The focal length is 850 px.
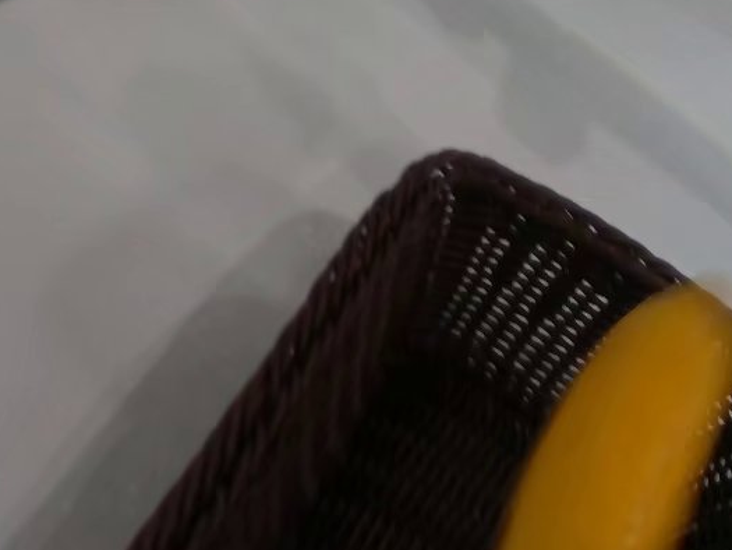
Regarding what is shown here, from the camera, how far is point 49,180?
16.05 inches

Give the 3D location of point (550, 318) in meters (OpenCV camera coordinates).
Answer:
(0.079, 0.019, 0.364)

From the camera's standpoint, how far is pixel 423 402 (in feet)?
1.250

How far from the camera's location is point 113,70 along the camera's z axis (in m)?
0.445

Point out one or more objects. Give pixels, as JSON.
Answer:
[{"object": "banana", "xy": [618, 465]}]

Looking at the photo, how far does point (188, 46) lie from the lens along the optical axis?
46.4cm

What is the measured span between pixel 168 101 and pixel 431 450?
22.5 centimetres

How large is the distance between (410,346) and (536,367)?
0.058 metres

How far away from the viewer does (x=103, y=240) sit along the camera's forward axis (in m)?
0.401

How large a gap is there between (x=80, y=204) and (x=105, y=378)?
0.088 meters

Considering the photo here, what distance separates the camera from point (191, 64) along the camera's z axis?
0.459 m

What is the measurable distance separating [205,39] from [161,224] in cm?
11.9

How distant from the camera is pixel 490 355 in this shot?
0.392m

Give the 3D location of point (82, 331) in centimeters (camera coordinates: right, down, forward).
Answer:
(-12.4, 2.5, 37.9)

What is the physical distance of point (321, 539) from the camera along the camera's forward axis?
343mm
